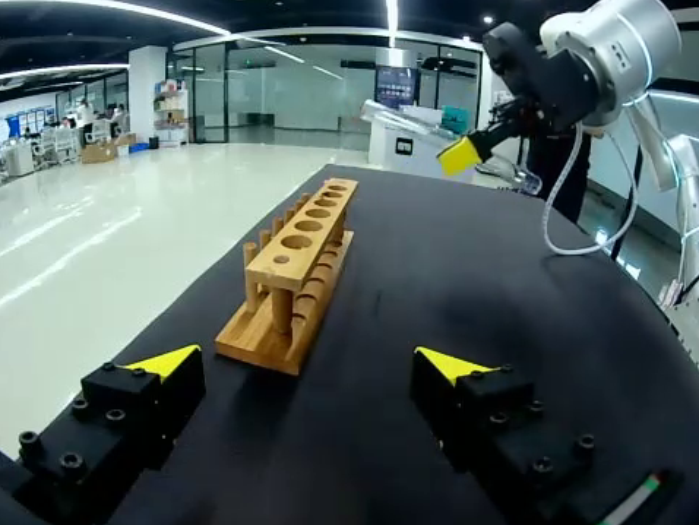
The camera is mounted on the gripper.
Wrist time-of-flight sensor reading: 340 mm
Which has the larger depth value, point (119, 293) or point (95, 165)? point (95, 165)
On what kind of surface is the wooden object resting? A dark, flat tabletop
is point (505, 300) more distant from the lens than the rack near (299, 266) yes
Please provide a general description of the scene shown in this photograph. A wooden rack stands ahead of two black gripper jaws with yellow tips. On the right, a white robotic arm holds a clear, tube-shaped object in its own gripper. Glass partitions and ceiling lights are visible in the background.
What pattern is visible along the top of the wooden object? A row of round holes
dist point (559, 297) to the rack near (299, 266) in centimeters? Leave out the unit. 34.0
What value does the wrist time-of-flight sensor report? 340 mm
